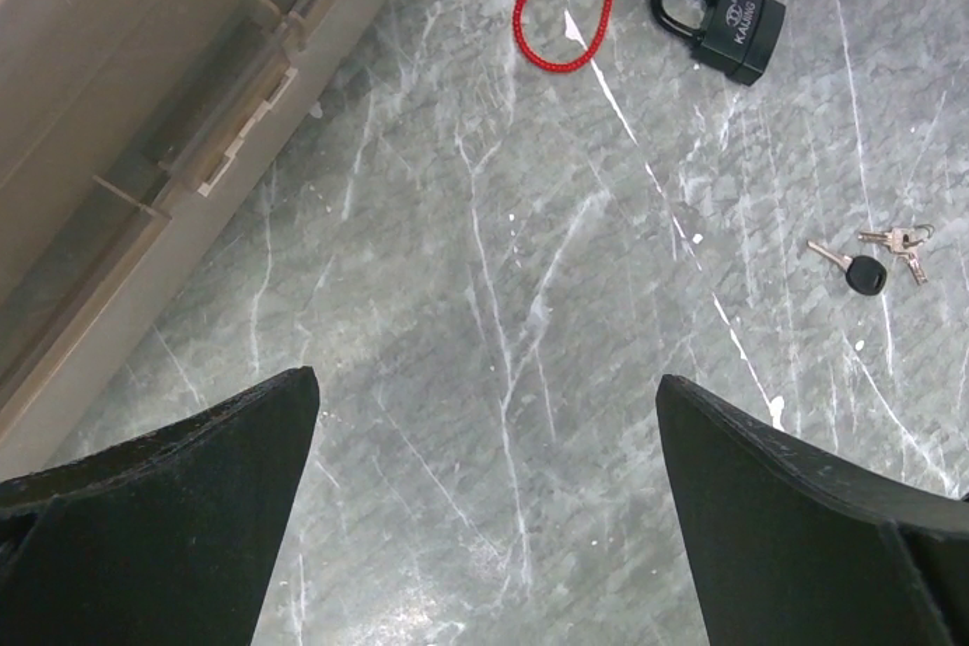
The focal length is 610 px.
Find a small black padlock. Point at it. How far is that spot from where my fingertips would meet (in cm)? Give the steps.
Where the fingertips would meet: at (484, 384), depth ≈ 14.9 cm
Small black padlock: at (735, 37), depth ≈ 39.9 cm
Forward = object depth − fingertip depth = 39.9 − 14.9 = 25.0 cm
Right of the fingertips ≈ 15.6 cm
Down from the fingertips ≈ -20.1 cm
Total distance = √(forward² + right² + down²) = √(25.0² + 15.6² + (-20.1)²) = 35.7 cm
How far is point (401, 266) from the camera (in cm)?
36.7
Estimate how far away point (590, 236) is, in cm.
39.3
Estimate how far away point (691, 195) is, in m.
0.410
